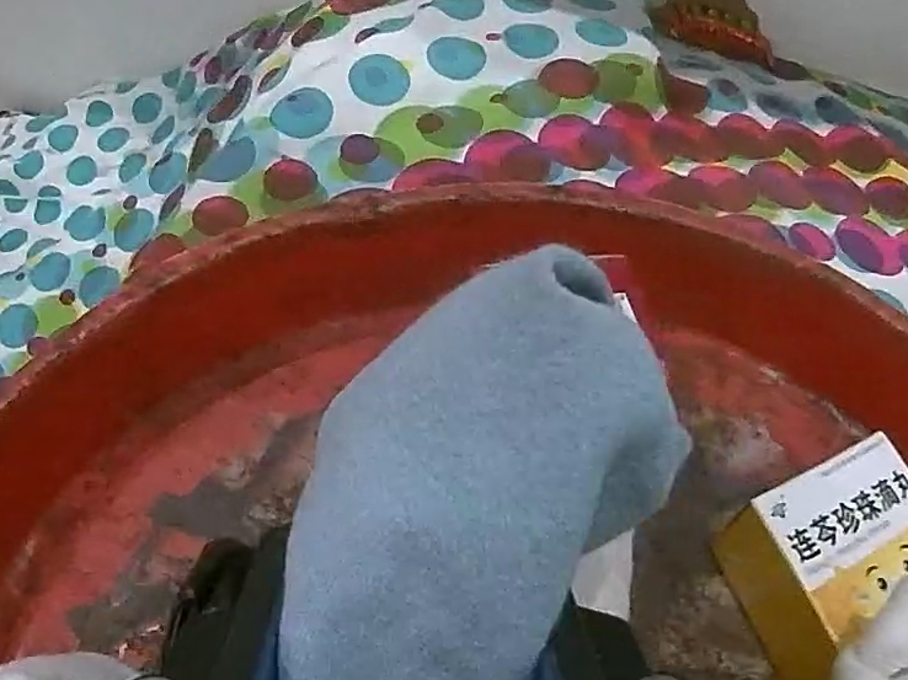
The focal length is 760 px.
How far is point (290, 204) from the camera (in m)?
0.277
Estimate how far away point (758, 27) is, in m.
0.359
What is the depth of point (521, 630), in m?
0.090
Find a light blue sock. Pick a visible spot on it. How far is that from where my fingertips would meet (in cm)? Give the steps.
Where the fingertips would meet: pixel (406, 557), depth ≈ 13.1 cm
Light blue sock: pixel (517, 433), depth ≈ 9.8 cm
Ahead = object depth - fingertip depth = 9.8 - 13.1 = -3.3 cm
Right of the fingertips ≈ 1.5 cm
Down from the fingertips ≈ -2.5 cm
Straight-line distance = √(ahead² + right² + down²) = √((-3.3)² + 1.5² + (-2.5)²) = 4.4 cm
